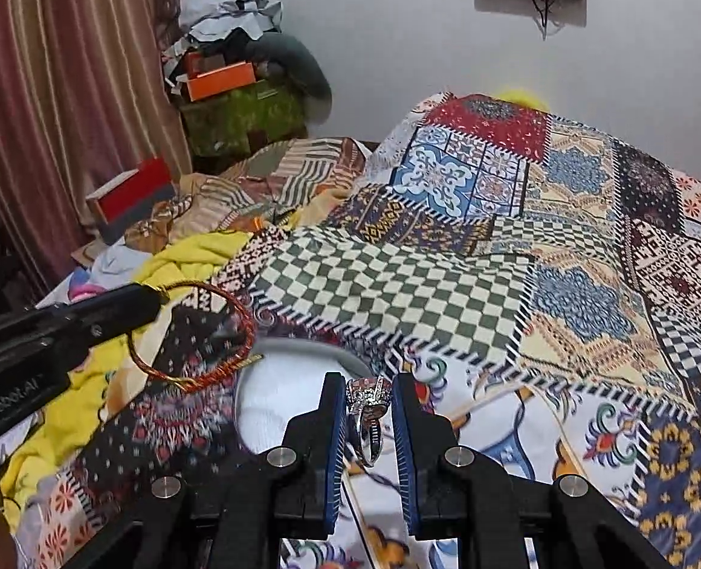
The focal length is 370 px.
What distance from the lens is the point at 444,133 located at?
0.62 metres

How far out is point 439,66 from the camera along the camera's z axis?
1282 millimetres

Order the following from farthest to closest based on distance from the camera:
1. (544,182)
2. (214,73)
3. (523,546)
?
1. (214,73)
2. (544,182)
3. (523,546)

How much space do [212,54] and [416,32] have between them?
837mm

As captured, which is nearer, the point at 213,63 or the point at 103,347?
the point at 103,347

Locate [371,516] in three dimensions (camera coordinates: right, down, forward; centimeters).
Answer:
(1.2, 14.1, 19.7)

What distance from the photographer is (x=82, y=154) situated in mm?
1303

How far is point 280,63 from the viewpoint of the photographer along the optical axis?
138.9cm

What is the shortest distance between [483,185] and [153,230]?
725mm

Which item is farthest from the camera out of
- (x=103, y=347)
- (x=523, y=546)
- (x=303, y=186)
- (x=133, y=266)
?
(x=303, y=186)

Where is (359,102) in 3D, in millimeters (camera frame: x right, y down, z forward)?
(38, -835, 1577)

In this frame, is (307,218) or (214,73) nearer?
(307,218)

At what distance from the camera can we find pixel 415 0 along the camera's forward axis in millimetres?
1130

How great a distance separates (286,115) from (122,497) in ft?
5.46

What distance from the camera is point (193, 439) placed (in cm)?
23.9

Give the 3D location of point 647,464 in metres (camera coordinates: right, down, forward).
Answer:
(0.201, 0.121, 0.171)

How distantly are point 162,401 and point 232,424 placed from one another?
0.07 m

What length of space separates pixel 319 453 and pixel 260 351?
0.639ft

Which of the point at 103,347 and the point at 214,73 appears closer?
the point at 103,347

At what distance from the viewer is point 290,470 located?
0.07 meters

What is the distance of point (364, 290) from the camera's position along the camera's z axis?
32.6 centimetres

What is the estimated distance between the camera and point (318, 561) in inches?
6.88

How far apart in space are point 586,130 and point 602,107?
0.70 meters
